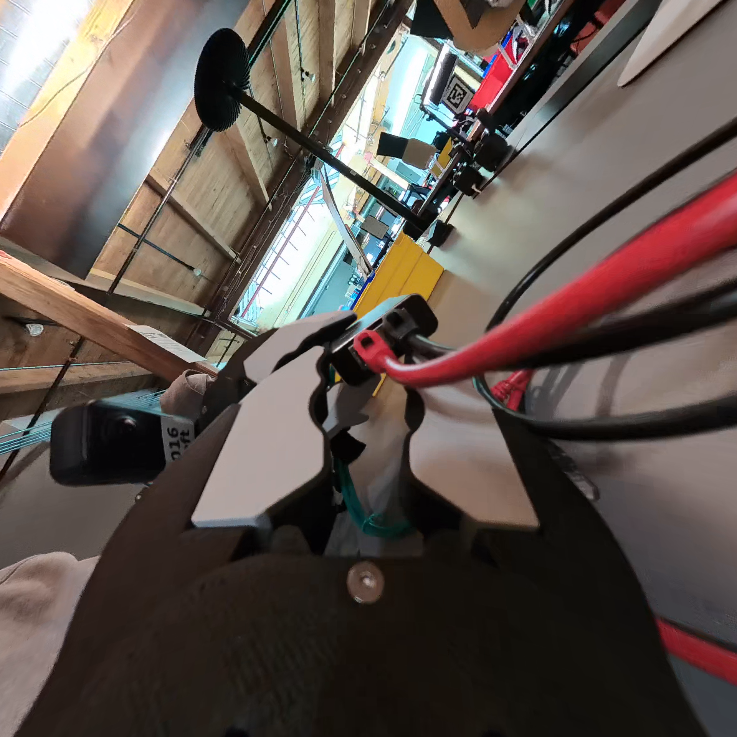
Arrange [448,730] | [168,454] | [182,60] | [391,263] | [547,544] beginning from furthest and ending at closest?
[182,60]
[391,263]
[168,454]
[547,544]
[448,730]

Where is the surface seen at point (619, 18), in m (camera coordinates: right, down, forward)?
(0.331, -0.462, 0.408)

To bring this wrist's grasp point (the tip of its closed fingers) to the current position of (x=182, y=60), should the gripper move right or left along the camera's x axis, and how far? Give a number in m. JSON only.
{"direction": "left", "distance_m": 1.219}

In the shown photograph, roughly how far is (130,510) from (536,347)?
3.46 inches

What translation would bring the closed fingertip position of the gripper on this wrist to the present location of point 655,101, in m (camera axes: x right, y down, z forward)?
(0.208, -0.186, 0.079)

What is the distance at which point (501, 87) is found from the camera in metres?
1.85

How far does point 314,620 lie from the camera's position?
4.6 centimetres

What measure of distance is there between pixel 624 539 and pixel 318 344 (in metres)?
0.17

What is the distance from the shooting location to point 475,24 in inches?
11.46

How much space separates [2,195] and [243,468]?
289.2cm

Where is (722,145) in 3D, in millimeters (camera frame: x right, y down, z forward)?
(169, -107, 148)

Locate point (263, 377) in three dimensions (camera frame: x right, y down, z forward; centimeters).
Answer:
(-7.0, 0.6, 20.7)

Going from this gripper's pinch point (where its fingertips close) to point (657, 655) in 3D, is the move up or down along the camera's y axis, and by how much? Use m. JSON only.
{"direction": "down", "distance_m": 0.050}

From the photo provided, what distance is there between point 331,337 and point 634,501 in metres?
0.16

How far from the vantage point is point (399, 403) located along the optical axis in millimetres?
391

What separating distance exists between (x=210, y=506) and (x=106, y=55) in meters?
3.20

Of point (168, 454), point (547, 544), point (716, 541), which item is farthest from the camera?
point (168, 454)

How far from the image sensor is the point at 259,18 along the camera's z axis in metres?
3.51

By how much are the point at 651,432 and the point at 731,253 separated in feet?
0.37

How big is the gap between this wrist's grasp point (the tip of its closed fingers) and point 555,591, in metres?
0.11

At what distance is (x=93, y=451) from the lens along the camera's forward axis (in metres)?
0.16

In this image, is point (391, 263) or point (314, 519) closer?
point (314, 519)

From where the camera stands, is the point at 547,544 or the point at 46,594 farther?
the point at 46,594

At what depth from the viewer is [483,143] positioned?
1.965 ft

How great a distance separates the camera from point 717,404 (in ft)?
0.19

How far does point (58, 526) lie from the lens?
322.4 cm
